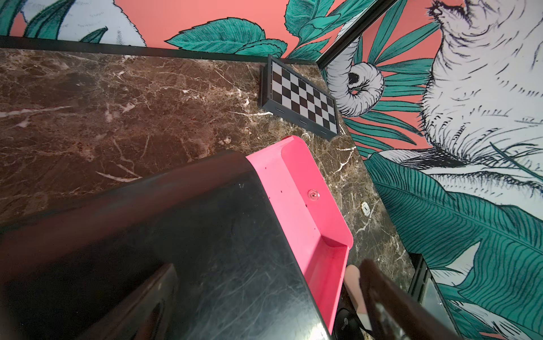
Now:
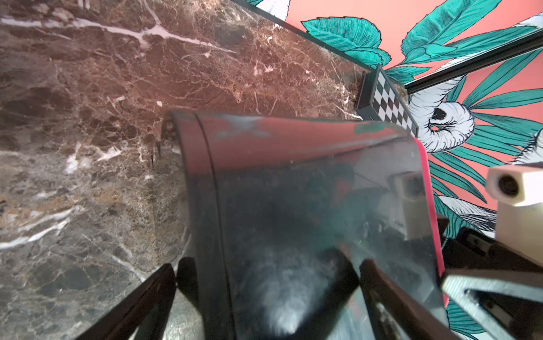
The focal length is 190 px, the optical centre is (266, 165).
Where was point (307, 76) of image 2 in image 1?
[186, 96]
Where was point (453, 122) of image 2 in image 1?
[366, 81]
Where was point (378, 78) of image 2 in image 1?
[272, 69]
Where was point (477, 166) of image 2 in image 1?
[398, 114]
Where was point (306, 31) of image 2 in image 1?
[178, 47]
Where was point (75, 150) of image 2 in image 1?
out of view
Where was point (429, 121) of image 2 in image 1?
[348, 87]
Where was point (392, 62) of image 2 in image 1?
[289, 46]
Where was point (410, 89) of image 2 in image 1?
[322, 63]
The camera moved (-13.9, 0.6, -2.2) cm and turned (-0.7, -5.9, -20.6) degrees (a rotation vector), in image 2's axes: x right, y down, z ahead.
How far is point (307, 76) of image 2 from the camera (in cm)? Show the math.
Same point in image 1: (186, 96)
Lens distortion: small, but non-square pixels can throw off triangulation
Estimated depth ≈ 37.4 cm
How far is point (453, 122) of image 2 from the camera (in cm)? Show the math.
Same point in image 1: (366, 81)
Lens distortion: small, but non-square pixels can throw off triangulation
Estimated depth ≈ 62.7 cm
